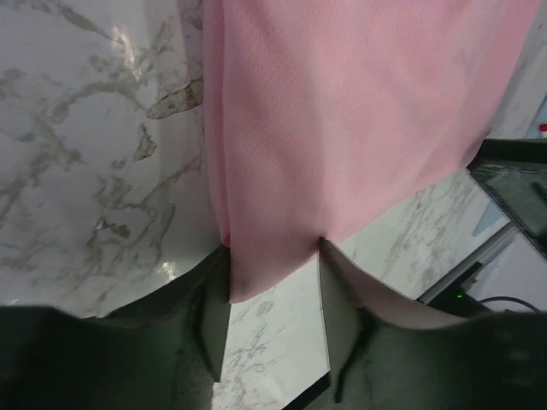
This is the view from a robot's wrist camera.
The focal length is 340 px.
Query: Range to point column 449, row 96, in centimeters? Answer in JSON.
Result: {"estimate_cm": 17.6}
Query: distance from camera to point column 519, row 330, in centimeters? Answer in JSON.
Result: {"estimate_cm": 3.4}
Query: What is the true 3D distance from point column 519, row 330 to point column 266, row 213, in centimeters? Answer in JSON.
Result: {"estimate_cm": 10.1}
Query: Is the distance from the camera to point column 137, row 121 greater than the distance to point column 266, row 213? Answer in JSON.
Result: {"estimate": false}
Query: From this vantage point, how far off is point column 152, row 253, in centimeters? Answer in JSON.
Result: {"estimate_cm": 12.6}
